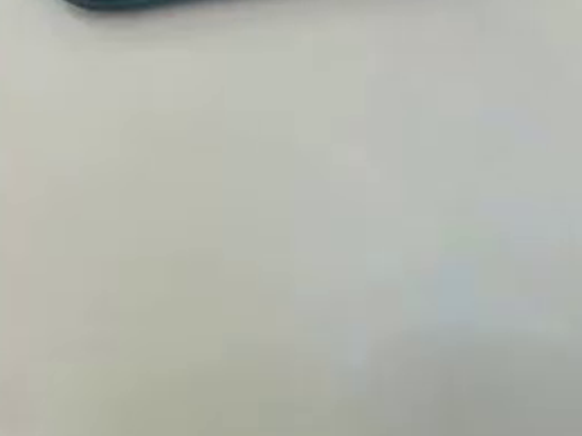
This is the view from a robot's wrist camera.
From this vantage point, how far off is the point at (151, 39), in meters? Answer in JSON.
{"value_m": 0.396}
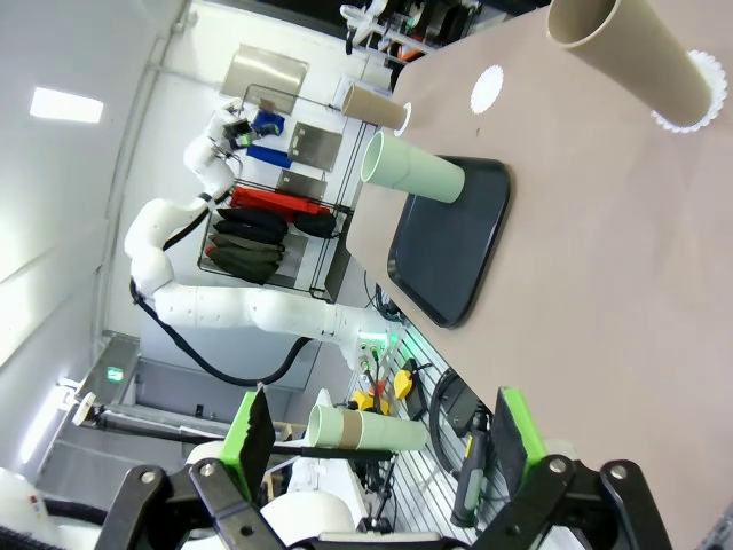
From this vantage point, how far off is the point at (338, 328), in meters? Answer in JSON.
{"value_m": 1.102}
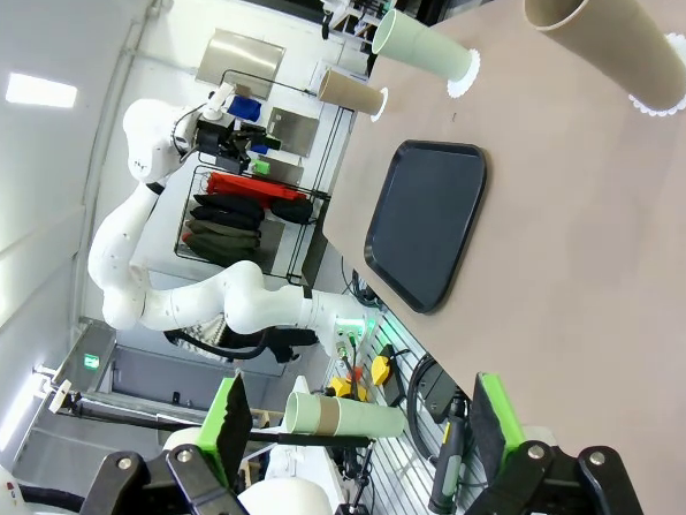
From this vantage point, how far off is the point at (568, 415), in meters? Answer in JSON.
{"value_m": 0.336}
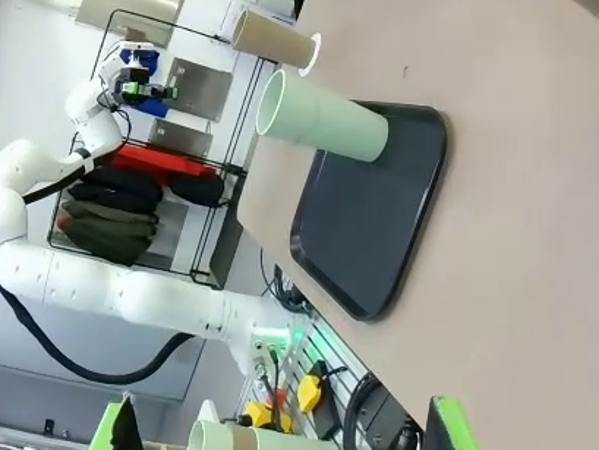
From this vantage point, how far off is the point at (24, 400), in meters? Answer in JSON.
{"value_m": 4.398}
